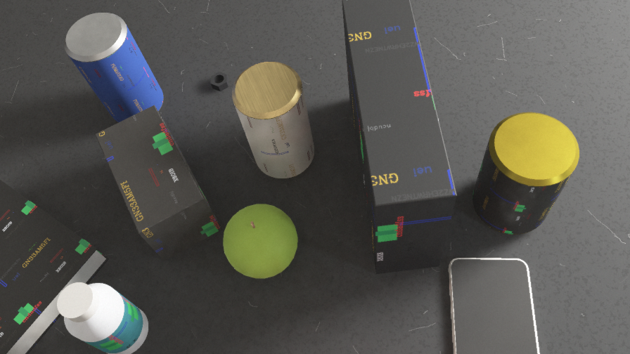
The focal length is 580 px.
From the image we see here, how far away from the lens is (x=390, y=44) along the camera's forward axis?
501mm

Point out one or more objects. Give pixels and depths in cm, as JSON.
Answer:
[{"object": "box", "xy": [157, 184], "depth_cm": 55.1}, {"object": "can", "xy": [524, 171], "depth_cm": 47.8}]

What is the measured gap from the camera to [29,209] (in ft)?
1.980

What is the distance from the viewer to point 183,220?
1.805 feet

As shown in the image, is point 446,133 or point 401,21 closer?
point 401,21

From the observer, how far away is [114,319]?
49.2 cm

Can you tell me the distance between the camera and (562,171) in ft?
1.558

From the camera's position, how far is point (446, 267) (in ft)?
1.835

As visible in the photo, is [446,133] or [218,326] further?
[446,133]

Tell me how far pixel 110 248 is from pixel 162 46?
0.903ft

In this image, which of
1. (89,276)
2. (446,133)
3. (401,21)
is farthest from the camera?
(446,133)

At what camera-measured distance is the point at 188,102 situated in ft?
2.255

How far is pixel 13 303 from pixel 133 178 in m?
0.167

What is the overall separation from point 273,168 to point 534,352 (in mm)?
303

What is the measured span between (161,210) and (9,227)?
183mm

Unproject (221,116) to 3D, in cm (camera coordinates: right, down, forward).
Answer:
(-10.8, -7.0, 67.2)

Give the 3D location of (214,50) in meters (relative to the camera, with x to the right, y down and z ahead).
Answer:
(-0.126, -0.159, 0.723)

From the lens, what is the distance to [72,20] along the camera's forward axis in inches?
30.48
